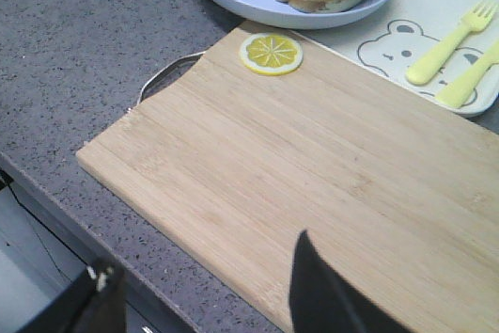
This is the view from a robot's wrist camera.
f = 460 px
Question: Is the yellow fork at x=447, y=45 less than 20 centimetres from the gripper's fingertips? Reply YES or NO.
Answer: NO

